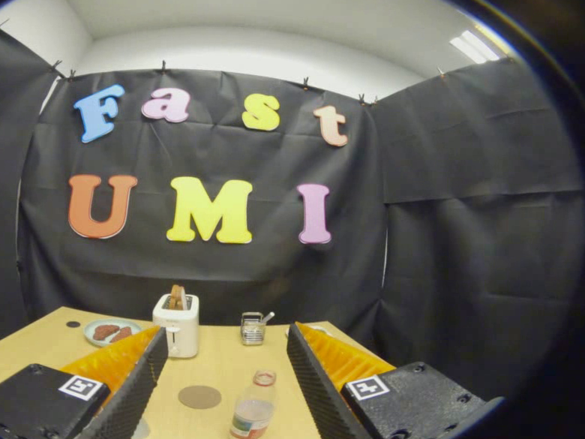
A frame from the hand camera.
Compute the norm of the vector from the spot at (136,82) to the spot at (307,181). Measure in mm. roughly 1037 millimeters
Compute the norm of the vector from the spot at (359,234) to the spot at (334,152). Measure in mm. roughly 472 millimeters
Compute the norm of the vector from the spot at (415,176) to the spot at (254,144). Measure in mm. roughly 797 millimeters
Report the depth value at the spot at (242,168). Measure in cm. roughly 101.7 centimeters
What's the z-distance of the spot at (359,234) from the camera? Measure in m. roughly 1.181 meters
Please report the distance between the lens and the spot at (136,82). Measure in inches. roughly 34.3 inches
